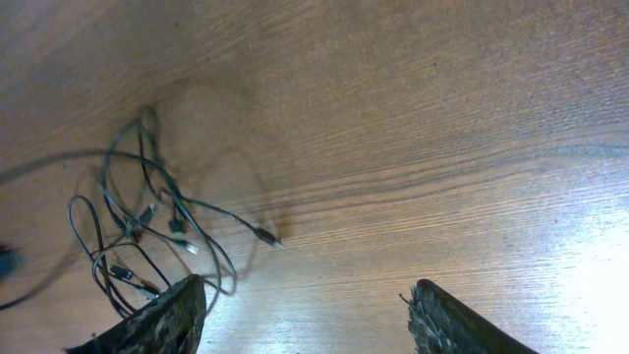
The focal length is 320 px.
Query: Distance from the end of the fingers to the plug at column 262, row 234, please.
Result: 246 millimetres
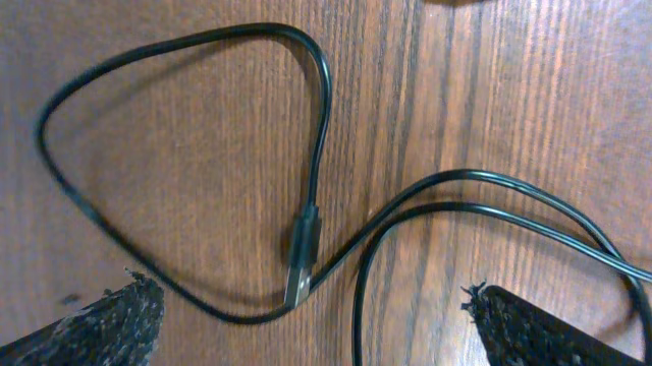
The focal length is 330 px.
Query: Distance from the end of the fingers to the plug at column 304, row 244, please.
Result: 24 millimetres
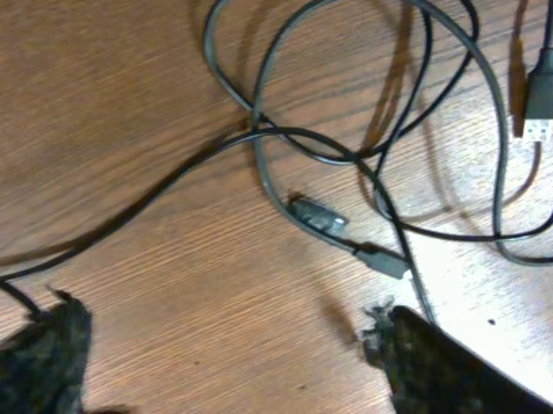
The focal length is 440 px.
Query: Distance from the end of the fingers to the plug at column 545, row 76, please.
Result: 219 millimetres
